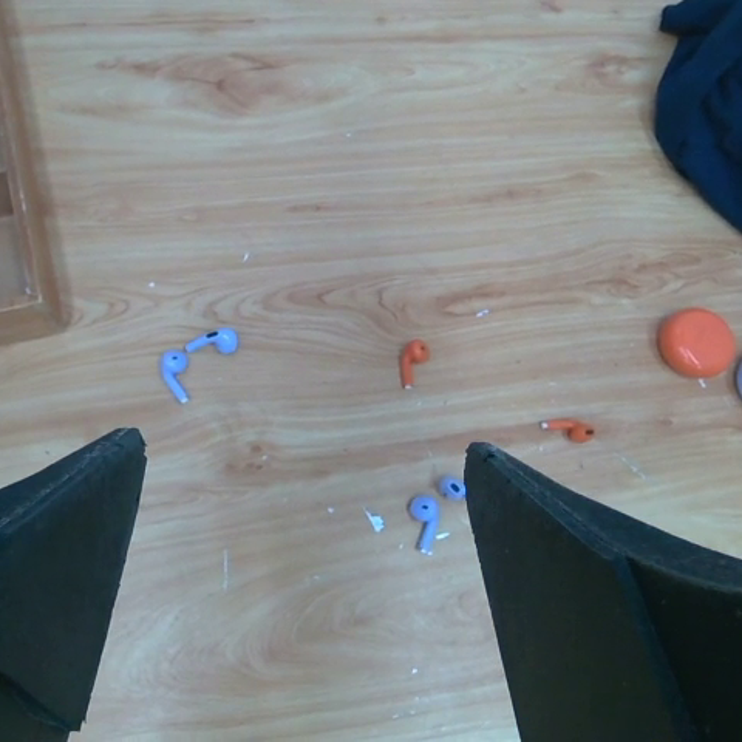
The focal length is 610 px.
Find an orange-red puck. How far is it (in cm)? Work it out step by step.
Location: (697, 343)
Edge pixels: (659, 343), (735, 343)
Apparent size = 735 - 659 = 76 px
True size ~ 5.0 cm
Distance = focal length * true size / apparent size = 610 * 5.0 / 76 = 40.1 cm
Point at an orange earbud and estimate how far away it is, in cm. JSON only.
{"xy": [415, 351], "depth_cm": 38.9}
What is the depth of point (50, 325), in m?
0.363
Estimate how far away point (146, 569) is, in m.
0.346
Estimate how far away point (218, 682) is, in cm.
33.4
